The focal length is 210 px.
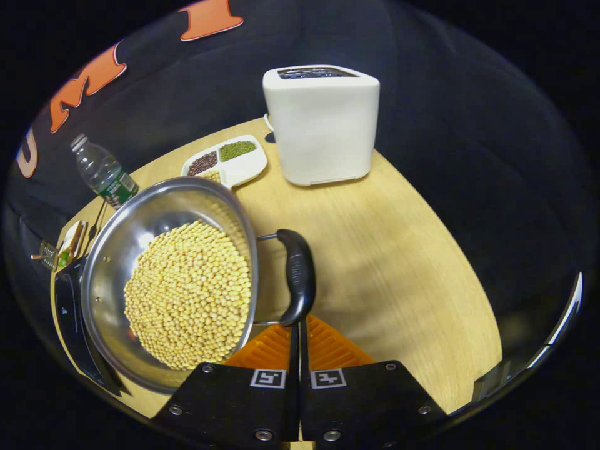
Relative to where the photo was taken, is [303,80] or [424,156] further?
[424,156]

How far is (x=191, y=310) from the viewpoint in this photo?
0.579 feet

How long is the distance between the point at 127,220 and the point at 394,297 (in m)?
0.361

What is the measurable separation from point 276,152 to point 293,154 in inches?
5.29

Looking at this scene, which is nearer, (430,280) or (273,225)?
(430,280)

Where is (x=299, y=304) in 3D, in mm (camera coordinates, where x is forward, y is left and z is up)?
(109, 0, -53)

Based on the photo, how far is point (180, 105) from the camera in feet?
1.285

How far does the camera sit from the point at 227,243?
22.1cm

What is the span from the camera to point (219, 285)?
192 mm

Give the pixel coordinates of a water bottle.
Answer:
(102, 170)

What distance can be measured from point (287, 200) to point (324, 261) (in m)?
0.105

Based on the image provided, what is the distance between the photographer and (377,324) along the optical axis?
0.498 feet

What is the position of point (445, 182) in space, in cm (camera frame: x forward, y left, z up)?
(59.0, -54.2, 18.2)

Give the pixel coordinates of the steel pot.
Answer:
(115, 262)

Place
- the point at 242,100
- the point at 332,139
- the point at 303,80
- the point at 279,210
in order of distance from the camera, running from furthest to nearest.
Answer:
the point at 242,100
the point at 279,210
the point at 332,139
the point at 303,80

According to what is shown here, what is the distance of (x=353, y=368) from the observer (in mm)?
61

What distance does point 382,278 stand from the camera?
7.02 inches

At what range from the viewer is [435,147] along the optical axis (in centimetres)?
53.6

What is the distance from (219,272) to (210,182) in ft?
0.378
